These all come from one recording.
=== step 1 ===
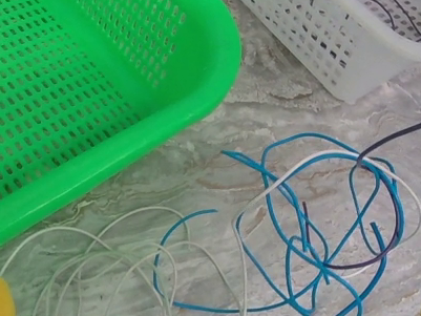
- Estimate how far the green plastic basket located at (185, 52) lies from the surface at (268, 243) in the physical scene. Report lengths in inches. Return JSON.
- {"estimate_in": 5.4}
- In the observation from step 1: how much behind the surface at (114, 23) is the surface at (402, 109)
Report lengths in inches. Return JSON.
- {"estimate_in": 2.4}
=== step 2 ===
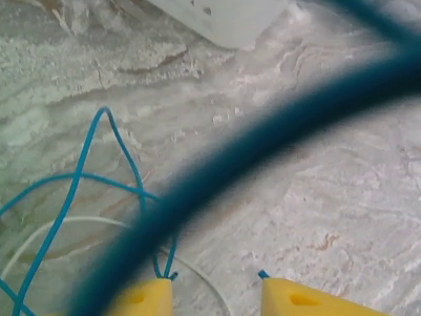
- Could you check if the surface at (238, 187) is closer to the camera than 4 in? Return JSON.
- {"estimate": false}
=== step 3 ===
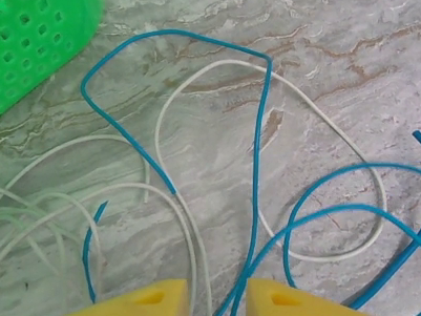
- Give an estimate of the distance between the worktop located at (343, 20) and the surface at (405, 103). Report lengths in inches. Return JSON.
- {"estimate_in": 1.9}
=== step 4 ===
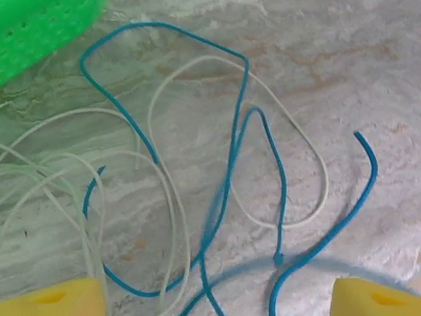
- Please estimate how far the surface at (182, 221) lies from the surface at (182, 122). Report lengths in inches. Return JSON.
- {"estimate_in": 1.9}
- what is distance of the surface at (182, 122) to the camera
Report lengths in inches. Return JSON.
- {"estimate_in": 8.0}
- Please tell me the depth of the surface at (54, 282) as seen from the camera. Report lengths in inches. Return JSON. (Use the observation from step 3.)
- {"estimate_in": 6.1}
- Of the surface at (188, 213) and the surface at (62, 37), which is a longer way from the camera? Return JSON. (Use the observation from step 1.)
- {"estimate": "surface at (62, 37)"}
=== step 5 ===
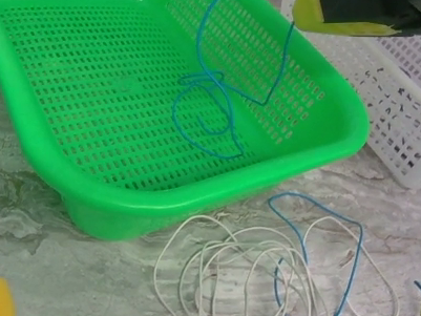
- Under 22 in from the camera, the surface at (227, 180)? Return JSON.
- {"estimate": true}
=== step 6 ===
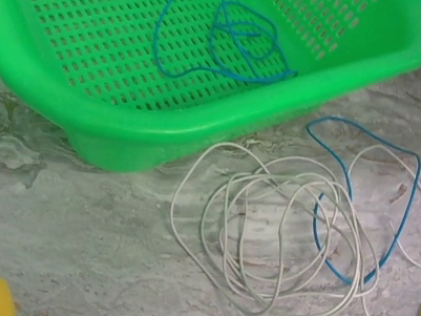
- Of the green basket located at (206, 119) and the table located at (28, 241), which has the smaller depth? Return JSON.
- {"estimate": "green basket"}
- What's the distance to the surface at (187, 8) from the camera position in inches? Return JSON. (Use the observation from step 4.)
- {"estimate_in": 8.7}
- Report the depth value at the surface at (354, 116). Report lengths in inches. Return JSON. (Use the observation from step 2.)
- {"estimate_in": 8.6}
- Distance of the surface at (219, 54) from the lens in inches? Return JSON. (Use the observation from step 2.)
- {"estimate_in": 9.0}
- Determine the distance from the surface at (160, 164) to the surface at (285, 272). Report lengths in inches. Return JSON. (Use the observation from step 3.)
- {"estimate_in": 2.6}
